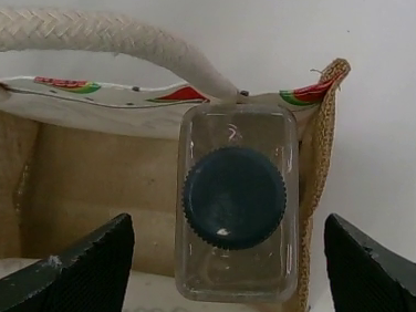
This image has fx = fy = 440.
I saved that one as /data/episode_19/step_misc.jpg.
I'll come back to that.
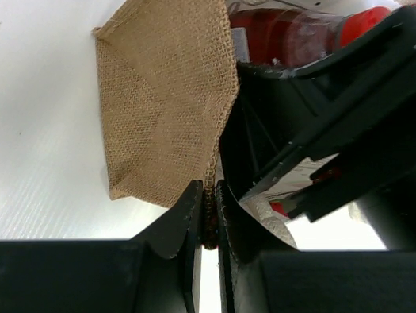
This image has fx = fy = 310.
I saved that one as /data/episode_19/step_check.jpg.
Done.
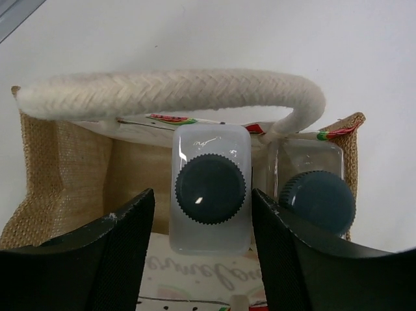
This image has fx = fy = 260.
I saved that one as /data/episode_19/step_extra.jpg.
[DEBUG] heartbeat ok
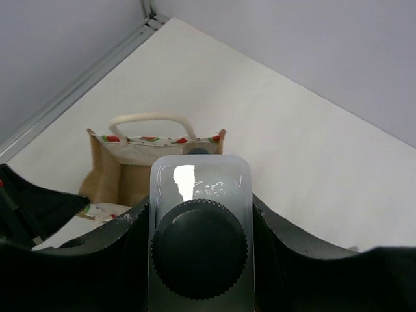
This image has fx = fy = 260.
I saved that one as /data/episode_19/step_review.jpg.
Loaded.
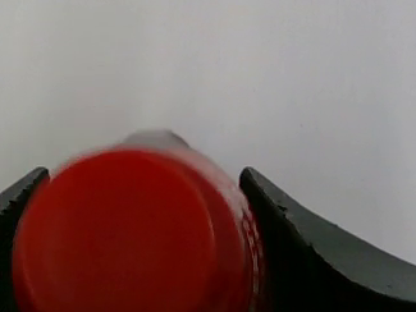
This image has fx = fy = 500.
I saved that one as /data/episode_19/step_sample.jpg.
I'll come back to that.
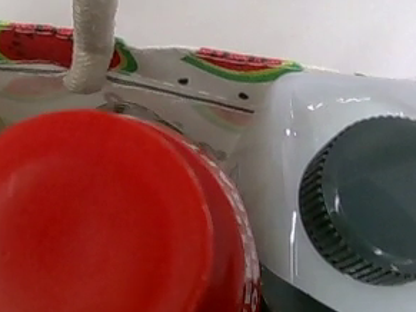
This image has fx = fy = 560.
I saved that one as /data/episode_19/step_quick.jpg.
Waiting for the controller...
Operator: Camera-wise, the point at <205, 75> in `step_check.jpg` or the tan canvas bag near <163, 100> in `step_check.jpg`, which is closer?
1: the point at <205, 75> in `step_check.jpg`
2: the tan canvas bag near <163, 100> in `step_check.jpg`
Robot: 1
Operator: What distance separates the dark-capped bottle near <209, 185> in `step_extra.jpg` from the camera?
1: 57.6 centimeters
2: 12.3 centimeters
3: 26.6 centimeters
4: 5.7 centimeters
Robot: 2
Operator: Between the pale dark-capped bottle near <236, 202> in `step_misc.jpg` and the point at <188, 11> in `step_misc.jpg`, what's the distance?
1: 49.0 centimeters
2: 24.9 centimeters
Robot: 2
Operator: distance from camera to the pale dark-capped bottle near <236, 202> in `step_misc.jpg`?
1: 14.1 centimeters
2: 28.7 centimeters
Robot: 1
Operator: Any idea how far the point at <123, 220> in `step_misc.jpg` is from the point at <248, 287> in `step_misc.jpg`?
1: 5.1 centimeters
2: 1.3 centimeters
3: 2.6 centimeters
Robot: 1
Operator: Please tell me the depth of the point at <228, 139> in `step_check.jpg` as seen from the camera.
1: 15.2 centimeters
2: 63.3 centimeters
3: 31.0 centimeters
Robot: 1
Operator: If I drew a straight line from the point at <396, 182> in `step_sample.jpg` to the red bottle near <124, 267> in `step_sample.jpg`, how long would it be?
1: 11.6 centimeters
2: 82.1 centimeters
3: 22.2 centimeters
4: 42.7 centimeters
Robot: 3
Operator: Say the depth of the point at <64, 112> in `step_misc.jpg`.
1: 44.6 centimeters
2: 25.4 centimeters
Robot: 2
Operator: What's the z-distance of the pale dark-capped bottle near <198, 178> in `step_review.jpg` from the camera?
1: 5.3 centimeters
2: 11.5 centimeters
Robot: 2
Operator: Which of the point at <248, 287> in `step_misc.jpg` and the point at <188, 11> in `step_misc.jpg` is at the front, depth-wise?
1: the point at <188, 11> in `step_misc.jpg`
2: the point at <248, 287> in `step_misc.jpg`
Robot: 2
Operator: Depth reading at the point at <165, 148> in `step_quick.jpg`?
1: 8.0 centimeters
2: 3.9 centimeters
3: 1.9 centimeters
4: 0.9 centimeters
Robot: 1
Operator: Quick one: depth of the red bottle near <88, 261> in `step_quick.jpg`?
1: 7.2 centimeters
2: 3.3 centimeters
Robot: 1
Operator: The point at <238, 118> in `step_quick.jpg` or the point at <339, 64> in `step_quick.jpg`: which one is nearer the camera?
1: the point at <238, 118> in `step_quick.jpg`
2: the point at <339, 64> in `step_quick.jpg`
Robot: 1
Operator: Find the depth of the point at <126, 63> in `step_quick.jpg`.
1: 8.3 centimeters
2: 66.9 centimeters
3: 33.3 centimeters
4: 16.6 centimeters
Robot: 4
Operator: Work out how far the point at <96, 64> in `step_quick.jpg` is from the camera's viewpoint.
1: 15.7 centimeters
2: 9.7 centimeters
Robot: 1
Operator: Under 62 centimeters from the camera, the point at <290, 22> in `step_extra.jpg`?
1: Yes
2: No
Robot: 1
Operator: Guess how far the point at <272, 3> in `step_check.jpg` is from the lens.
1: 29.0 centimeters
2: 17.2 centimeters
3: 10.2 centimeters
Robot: 2
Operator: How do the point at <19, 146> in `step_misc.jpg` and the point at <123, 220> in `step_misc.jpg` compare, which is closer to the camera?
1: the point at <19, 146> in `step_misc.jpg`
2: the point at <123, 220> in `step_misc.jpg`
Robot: 2
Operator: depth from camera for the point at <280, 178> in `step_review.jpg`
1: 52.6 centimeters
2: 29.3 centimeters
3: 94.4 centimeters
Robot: 1
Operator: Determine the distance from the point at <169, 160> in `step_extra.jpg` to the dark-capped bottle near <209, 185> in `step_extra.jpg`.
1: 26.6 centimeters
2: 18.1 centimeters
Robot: 2
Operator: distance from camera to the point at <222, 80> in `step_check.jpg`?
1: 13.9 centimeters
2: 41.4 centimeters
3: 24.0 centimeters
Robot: 1
